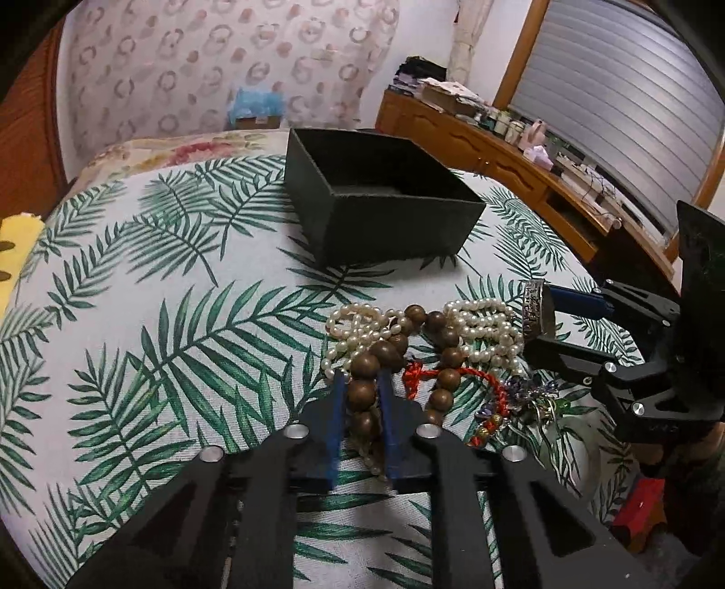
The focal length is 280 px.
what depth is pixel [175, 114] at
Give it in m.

Its depth is about 1.184 m.

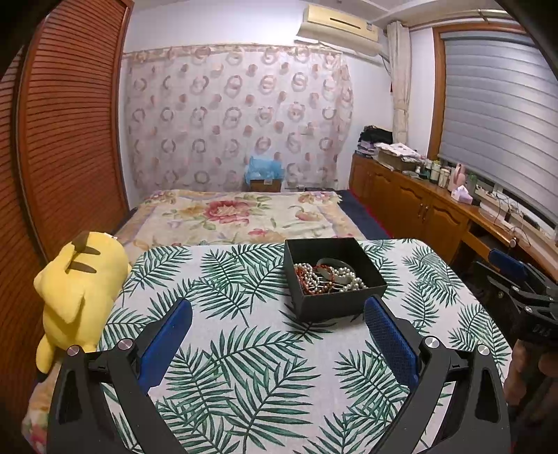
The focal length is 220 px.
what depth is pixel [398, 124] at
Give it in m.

Its depth is about 1.715 m.

